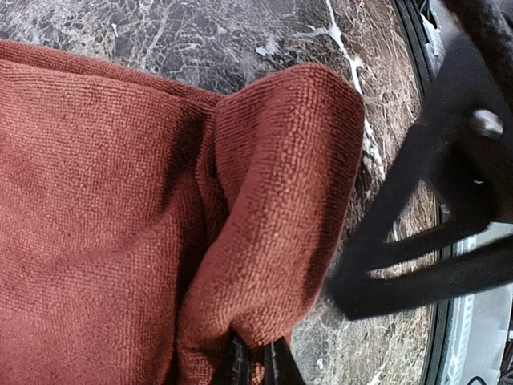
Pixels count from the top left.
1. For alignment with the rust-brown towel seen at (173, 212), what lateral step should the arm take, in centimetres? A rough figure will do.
3 centimetres to the left.
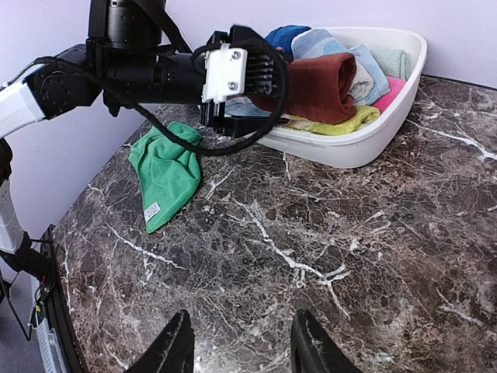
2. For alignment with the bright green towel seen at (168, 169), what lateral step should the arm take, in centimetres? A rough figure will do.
14 centimetres to the left.
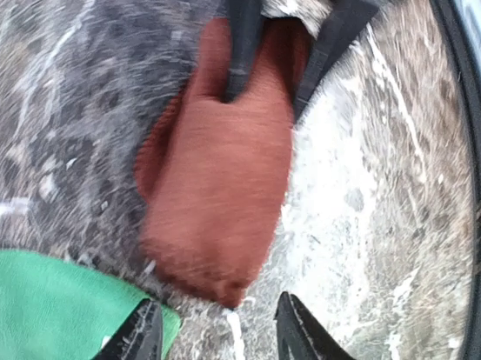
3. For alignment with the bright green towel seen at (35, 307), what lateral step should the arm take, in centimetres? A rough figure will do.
11 centimetres to the left.
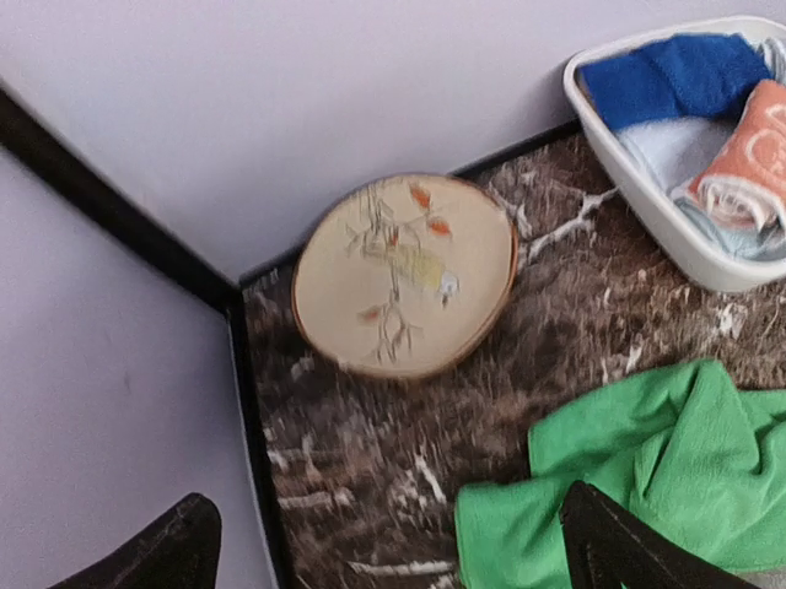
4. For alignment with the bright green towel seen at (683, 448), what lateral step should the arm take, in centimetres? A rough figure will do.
18 centimetres to the right.
